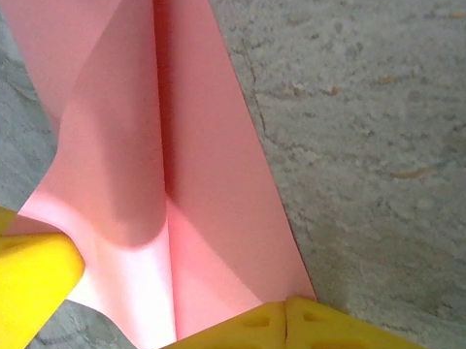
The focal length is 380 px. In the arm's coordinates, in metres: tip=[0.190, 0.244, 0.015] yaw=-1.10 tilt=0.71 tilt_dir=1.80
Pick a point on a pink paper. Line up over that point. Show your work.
Pink paper: at (157, 184)
Going straight down, the gripper lands at: (292, 314)
Gap right in the picture: about -0.038 m
Gap up in the picture: about 0.029 m
Picture right, in the arm's axes = (cos(yaw), sin(yaw)) = (cos(-1.10), sin(-1.10)) = (0.454, -0.891)
Picture up, in the arm's axes = (-sin(yaw), cos(yaw)) = (0.891, 0.454)
Move = gap right * picture right + gap up * picture up = -0.038 * (0.454, -0.891) + 0.029 * (0.891, 0.454) = (0.009, 0.047) m
Goal = tip + move = (0.190, 0.244) + (0.009, 0.047) = (0.199, 0.291) m
Distance to move = sqrt(0.009^2 + 0.047^2) = 0.048 m
Lined up before moving (within 0.02 m)? 0.048 >= 0.02, so no
